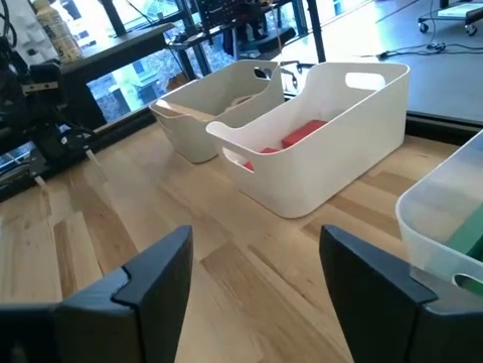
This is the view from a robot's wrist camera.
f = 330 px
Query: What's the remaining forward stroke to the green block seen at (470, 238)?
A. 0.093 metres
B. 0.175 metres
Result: A. 0.093 metres
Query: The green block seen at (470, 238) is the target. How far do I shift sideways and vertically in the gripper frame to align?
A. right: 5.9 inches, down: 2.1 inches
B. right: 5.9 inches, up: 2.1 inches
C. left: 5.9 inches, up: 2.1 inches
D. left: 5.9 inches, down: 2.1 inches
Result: A. right: 5.9 inches, down: 2.1 inches
